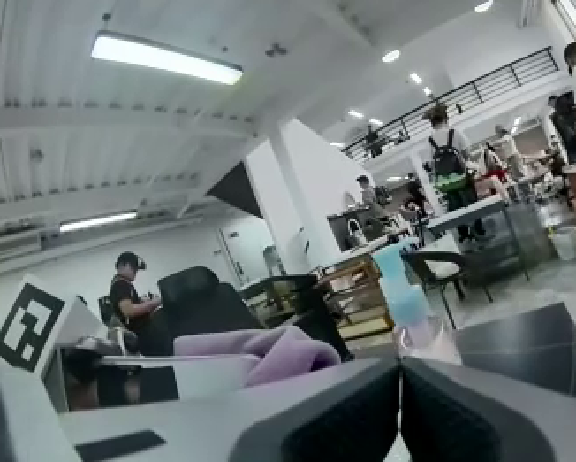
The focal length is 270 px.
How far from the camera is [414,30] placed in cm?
208.7

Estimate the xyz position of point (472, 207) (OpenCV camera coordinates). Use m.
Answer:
(1.555, -0.205, 1.903)

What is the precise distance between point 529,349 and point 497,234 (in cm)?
240.5

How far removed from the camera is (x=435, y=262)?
1.729 metres

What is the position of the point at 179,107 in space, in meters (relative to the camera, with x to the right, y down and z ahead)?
(-1.253, -1.303, 2.933)

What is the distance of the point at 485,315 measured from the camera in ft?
4.984

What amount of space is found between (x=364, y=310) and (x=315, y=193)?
1630 millimetres

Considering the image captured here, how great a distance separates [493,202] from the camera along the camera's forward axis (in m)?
1.722

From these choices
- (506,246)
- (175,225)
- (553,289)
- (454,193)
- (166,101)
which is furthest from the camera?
(175,225)

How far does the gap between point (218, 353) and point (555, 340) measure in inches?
14.08

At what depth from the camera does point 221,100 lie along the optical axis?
10.070 ft

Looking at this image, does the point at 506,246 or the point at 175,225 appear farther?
the point at 175,225

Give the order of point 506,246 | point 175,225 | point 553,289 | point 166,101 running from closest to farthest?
point 553,289
point 506,246
point 166,101
point 175,225

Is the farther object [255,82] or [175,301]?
[255,82]

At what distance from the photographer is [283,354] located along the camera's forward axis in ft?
0.557

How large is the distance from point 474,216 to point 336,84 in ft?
6.867

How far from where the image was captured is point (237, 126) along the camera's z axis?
3.543 m

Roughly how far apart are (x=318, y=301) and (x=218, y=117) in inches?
133.63

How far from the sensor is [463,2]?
1691mm

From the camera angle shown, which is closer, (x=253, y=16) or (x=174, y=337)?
(x=174, y=337)

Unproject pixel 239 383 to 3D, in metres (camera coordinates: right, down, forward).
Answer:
(-0.035, 0.092, 0.163)

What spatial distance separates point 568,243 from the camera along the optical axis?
1331 mm

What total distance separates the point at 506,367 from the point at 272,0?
103.19 inches
